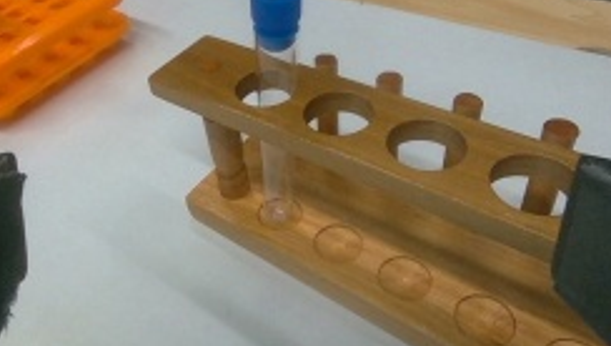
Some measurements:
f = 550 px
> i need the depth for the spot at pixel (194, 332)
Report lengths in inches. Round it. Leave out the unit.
9
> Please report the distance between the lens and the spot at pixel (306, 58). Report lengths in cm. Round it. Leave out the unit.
35
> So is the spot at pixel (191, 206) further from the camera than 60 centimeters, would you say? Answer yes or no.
no
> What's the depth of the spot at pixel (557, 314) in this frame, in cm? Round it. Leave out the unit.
20
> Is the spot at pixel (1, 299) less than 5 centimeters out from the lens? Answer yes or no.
no
